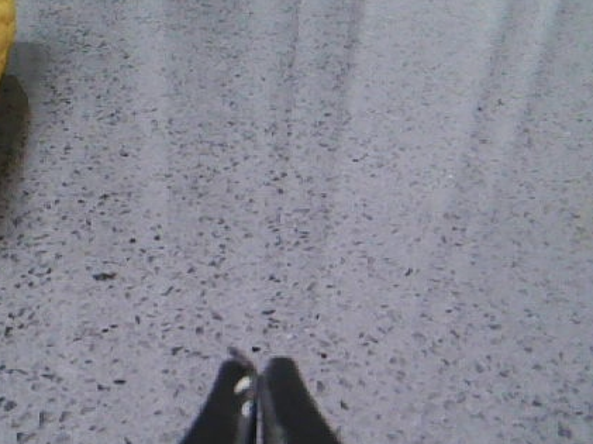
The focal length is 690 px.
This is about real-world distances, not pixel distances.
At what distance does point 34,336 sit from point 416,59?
0.765 ft

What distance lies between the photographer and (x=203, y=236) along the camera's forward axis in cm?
21.4

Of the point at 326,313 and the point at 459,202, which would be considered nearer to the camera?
the point at 326,313

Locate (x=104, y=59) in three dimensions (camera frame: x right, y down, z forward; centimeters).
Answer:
(-8.6, -7.3, 30.7)

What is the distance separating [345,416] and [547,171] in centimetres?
14.5

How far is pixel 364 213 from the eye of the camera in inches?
9.12

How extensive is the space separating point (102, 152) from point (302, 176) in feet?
0.239

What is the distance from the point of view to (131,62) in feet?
1.006

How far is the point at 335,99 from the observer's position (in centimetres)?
29.7

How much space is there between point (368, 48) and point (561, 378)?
0.208m

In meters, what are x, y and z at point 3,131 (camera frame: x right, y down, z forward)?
(-0.108, -0.033, 0.250)

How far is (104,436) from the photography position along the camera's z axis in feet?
0.503

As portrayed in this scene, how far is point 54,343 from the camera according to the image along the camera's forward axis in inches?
6.81

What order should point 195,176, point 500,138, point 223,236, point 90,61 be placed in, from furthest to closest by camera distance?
1. point 90,61
2. point 500,138
3. point 195,176
4. point 223,236

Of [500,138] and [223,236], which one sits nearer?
[223,236]

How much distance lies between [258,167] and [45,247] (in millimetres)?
81

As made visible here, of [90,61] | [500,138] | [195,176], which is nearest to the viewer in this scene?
[195,176]

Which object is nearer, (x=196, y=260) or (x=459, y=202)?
(x=196, y=260)

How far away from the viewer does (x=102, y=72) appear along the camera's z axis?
296 mm

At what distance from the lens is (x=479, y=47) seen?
1.179 ft

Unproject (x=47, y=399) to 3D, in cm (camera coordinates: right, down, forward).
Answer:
(-5.8, 4.1, 15.9)

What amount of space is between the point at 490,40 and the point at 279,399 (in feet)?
1.032

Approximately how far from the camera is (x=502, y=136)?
0.933 feet
